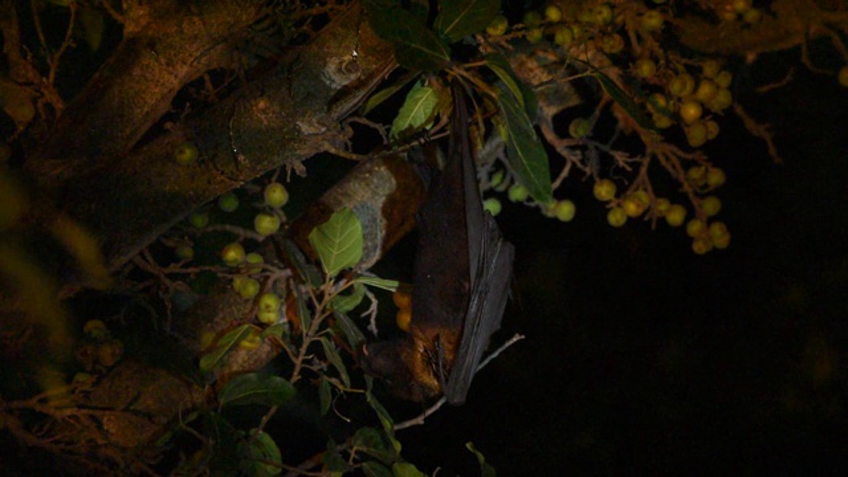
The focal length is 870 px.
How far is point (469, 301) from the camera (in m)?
0.845
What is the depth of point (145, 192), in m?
0.868
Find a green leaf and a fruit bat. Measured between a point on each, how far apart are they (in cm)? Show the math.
Green leaf: pixel (525, 150), depth: about 70.8 cm
Fruit bat: pixel (449, 282), depth: about 84.2 cm
Difference across the image: about 12.8 cm
Depth difference = 84.2 - 70.8 = 13.4 cm
Straight-line distance = sqrt(difference across the image^2 + depth difference^2) = sqrt(12.8^2 + 13.4^2) = 18.5 cm
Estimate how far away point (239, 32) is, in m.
0.859
